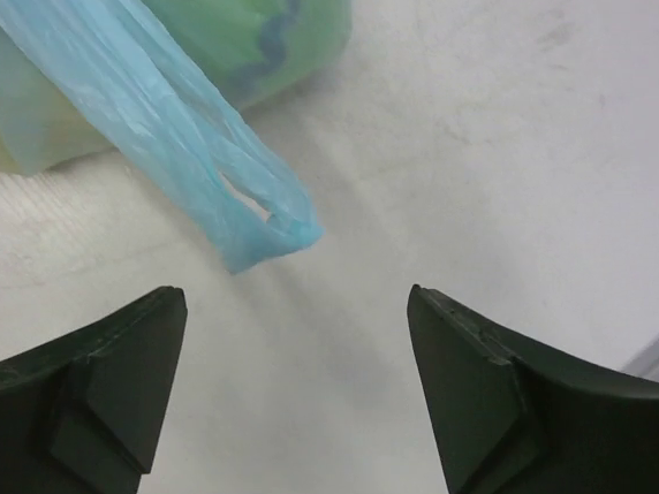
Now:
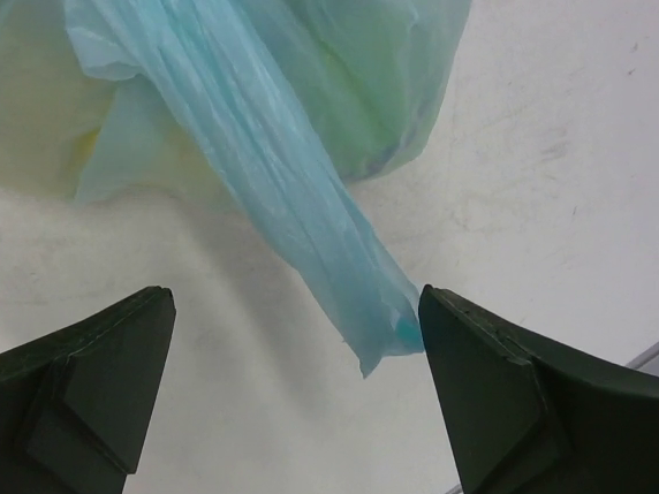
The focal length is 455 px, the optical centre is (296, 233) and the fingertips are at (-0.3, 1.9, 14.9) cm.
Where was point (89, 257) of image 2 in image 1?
[74, 233]
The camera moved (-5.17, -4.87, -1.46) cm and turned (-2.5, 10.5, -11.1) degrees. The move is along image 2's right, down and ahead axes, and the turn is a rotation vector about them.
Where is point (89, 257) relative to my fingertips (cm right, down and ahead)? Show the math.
Same point in image 1: (74, 233)
Lens distortion: small
Without the rotation = (74, 233) rotated by (2.5, -10.5, 11.1) degrees = (-34, 155)
Shift in x = -34 - 89 = -123 px
Pixels from centre = -34 - 296 = -330 px
Depth = (focal length × move right - pixels from centre × move ahead) / shift = (455 × (-5.17) - (-330) × (-1.46)) / (-123) = (-2352.35 - 481.8) / (-123) = -2834.15 / (-123) = 23.0 cm
Right of the camera = (x - centre x) × depth / focal length = (89 - 296) × 23.0 / 455 = -10.5 cm
Down from the camera = (y - centre y) × depth / focal length = (257 - 233) × 23.0 / 455 = 1.2 cm
From the fingertips = (right, down, depth) - fingertips = (-10.5, 1.2, 23.0) - (-0.3, 1.9, 14.9) = (-10.2, -0.7, 8.1) cm
Would the fingertips close on that exact spot? no
